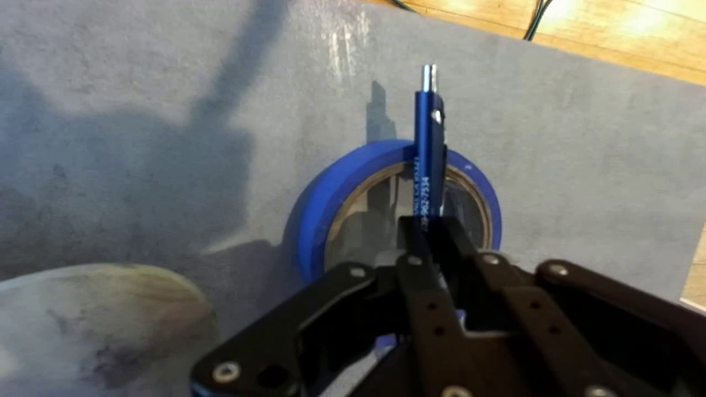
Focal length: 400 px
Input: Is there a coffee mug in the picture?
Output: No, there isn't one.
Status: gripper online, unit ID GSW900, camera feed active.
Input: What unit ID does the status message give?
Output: GSW900
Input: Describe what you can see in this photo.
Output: A black gripper reaches in from the bottom and holds a blue pen with a silver tip over a roll of blue tape. The tape lies on a grey surface with shadows across it, and a pale rounded object is at the lower left. Some wooden boards and dark cables show along the top right.
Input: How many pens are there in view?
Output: There is one pen.
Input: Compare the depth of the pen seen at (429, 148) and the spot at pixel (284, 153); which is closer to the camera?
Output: I'd say the pen seen at (429, 148).
